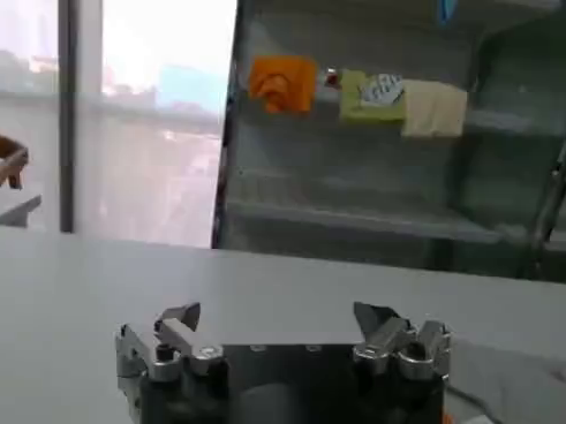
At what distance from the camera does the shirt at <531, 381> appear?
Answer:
0.4m
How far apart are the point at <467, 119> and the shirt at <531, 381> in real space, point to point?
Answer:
0.9m
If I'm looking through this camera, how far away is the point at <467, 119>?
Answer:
1.2m
